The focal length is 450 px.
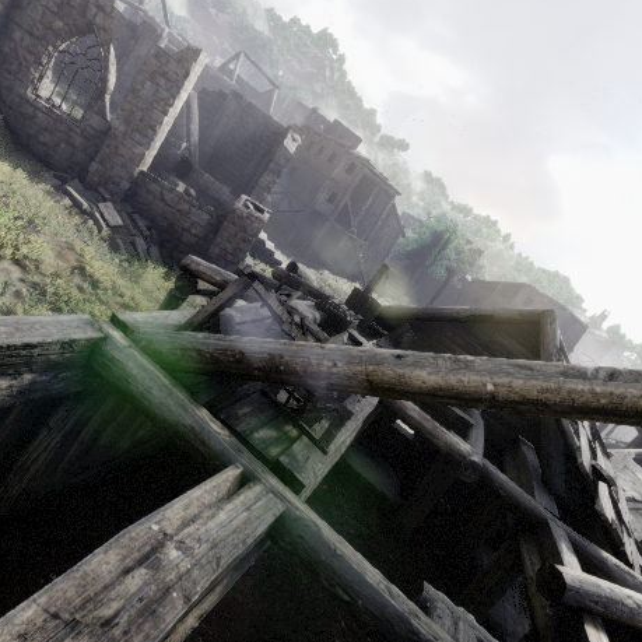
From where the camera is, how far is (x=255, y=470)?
167 inches

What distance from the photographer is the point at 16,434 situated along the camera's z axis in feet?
15.9

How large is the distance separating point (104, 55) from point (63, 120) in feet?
8.46

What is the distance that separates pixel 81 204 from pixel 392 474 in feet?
41.2

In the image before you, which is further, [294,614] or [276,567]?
[276,567]

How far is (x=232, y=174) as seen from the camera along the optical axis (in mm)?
34326

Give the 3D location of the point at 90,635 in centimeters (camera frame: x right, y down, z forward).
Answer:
(-115, 157, 233)

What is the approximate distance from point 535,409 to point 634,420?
681 millimetres

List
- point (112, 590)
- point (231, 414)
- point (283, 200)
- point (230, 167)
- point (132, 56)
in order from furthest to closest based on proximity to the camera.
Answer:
point (283, 200)
point (230, 167)
point (132, 56)
point (231, 414)
point (112, 590)

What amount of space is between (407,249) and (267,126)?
90.7 ft

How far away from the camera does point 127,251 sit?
570 inches

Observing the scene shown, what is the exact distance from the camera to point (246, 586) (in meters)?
7.70

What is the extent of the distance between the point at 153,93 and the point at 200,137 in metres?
19.6

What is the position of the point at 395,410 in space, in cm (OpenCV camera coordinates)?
(145, 172, 868)

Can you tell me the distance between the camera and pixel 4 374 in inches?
154

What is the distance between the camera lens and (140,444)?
797 centimetres

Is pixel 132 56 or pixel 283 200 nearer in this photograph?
pixel 132 56

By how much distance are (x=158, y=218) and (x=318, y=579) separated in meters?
15.2

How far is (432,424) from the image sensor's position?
336 inches

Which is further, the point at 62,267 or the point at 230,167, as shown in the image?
the point at 230,167

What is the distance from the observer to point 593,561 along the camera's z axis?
25.7 ft

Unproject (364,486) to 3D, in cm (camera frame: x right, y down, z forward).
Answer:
(115, 428, 1179)

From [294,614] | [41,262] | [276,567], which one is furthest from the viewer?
[41,262]
